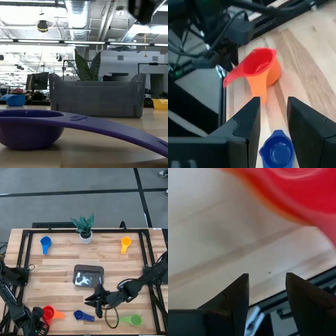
(1) Right or left: which way to slide the gripper toward the cup at (277, 150)?
Solution: Right.
(2) Give me the depth of the cup at (277, 150).
Solution: Approx. 0.272 meters.
(3) From what the wrist cam shows, up or down to be dead-on the cup at (277, 150)?
Solution: Down.
